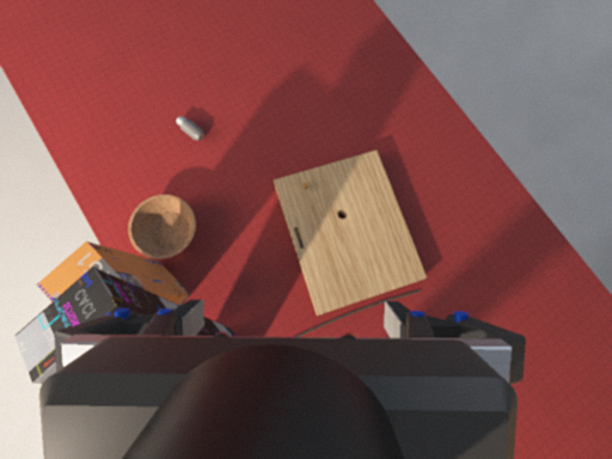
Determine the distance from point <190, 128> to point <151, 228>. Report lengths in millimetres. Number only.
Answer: 170
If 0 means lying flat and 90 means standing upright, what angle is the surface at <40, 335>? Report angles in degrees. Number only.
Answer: 23
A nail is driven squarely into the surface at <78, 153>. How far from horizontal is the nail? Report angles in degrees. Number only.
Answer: 90
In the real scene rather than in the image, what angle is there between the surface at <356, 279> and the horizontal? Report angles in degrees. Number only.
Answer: 0
